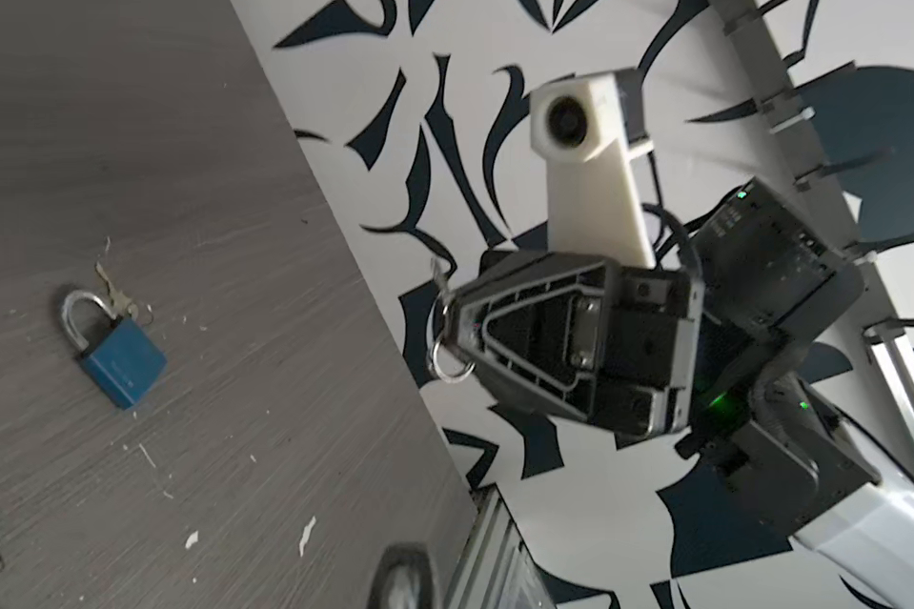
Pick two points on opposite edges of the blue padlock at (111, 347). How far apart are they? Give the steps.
True size: about 7.4 cm
Endpoints: (65, 296), (149, 389)
Size in pixels = sqrt((149 - 65)^2 + (389 - 296)^2) = 125 px
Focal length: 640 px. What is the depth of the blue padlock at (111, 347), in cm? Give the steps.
Depth = focal length * true size / size in pixels = 640 * 7.4 / 125 = 37.9 cm
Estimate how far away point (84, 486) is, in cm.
35.5
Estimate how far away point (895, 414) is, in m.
0.636
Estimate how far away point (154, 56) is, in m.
0.565
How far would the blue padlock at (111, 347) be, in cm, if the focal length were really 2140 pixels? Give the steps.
Depth = focal length * true size / size in pixels = 2140 * 7.4 / 125 = 126.7 cm
